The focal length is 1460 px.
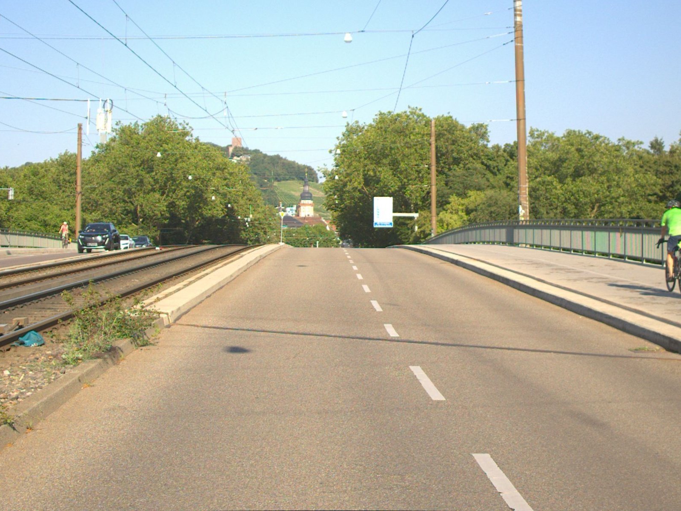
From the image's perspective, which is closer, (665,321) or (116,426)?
(116,426)

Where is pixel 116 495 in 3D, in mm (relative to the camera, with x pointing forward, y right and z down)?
(8323, -1279, 1362)

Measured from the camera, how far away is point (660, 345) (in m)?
18.5

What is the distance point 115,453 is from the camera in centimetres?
987

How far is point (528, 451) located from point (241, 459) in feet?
6.54

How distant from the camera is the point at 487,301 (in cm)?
2742

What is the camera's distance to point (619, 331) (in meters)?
20.8

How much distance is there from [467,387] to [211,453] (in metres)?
4.51

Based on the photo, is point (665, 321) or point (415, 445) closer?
point (415, 445)

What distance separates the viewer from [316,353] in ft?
56.6

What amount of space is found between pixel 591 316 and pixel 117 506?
16518mm

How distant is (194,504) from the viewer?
8106mm

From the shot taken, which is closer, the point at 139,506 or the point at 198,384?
the point at 139,506

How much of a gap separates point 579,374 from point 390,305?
1116 cm

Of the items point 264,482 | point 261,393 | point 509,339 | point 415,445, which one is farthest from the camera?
point 509,339

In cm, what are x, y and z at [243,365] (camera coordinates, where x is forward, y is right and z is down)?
(1593, -106, 119)

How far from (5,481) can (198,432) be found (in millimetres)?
2385

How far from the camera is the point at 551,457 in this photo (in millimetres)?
9790

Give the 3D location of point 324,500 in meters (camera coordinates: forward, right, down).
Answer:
(8.33, -0.09, 1.39)

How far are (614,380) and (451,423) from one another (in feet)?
12.4

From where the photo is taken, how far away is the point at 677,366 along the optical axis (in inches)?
638

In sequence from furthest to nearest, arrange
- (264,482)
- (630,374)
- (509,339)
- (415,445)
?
(509,339) → (630,374) → (415,445) → (264,482)

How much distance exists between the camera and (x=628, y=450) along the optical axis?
10.3 meters
